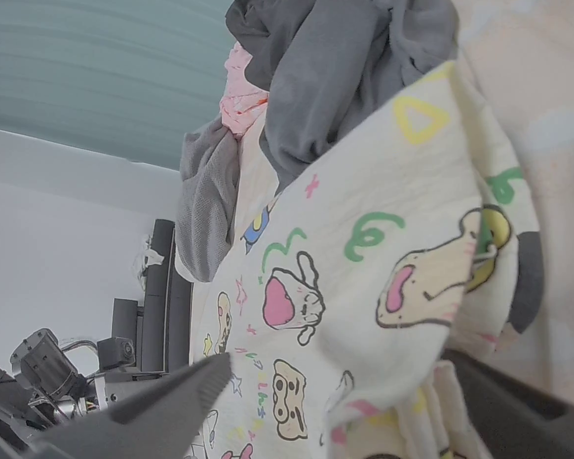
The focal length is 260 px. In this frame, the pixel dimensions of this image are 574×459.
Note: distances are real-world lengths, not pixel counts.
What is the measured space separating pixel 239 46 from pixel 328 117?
13.29 inches

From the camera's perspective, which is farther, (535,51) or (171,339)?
(171,339)

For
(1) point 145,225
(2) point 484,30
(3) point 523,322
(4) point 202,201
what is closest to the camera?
(3) point 523,322

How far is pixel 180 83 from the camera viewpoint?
152.7cm

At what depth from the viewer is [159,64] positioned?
137.5 cm

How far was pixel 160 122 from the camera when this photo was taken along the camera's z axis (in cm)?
180.9

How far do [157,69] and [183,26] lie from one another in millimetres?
354

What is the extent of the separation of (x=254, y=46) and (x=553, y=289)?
0.358 meters

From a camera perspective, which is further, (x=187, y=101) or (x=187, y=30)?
(x=187, y=101)

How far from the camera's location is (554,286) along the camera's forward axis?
0.194 feet

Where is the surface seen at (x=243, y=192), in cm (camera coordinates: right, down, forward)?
(-6.6, -5.5, 38.5)

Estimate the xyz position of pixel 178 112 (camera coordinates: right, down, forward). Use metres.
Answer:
(-0.817, -0.842, 1.745)

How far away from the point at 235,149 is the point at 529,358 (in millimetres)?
471

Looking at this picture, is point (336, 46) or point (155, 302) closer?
point (336, 46)

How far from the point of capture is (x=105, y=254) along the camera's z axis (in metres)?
1.887

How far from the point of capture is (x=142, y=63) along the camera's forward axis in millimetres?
1348

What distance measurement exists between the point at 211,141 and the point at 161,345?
6.173ft

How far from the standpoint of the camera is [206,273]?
0.435m

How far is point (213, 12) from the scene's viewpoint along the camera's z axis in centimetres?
110.2

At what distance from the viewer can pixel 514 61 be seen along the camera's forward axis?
76 mm

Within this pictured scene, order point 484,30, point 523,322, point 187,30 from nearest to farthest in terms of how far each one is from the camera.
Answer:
point 523,322 → point 484,30 → point 187,30

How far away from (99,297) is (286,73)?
234.5 centimetres

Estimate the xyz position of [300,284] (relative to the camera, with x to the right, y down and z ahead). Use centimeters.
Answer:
(0.5, 2.0, 9.4)
